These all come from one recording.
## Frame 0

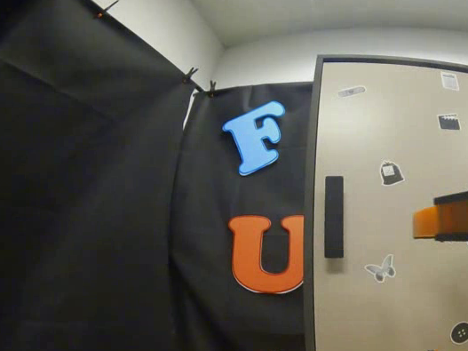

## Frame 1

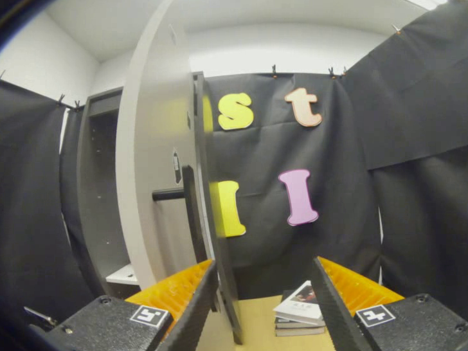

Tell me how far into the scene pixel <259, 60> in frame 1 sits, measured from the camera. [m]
0.320 m

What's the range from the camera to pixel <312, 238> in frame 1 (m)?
0.266 m

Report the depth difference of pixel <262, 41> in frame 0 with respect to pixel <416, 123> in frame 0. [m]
1.801 m

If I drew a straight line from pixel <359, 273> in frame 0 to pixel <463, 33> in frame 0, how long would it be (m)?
2.419 m

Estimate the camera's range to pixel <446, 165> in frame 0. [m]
0.389 m

